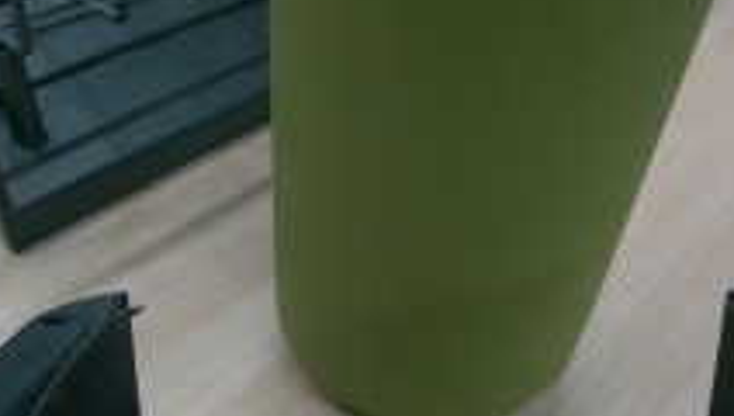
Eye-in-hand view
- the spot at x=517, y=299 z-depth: 13.2 cm
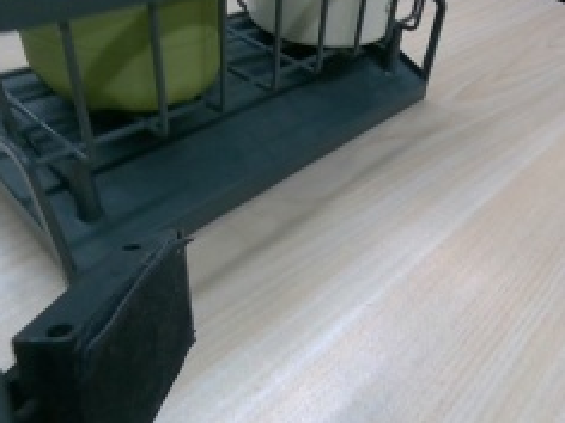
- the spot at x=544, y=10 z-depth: 46.9 cm
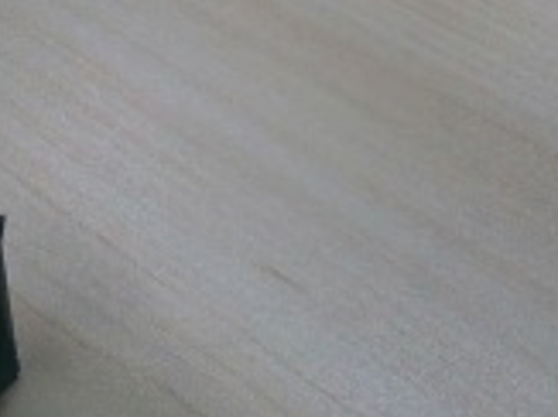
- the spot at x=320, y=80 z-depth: 12.0 cm
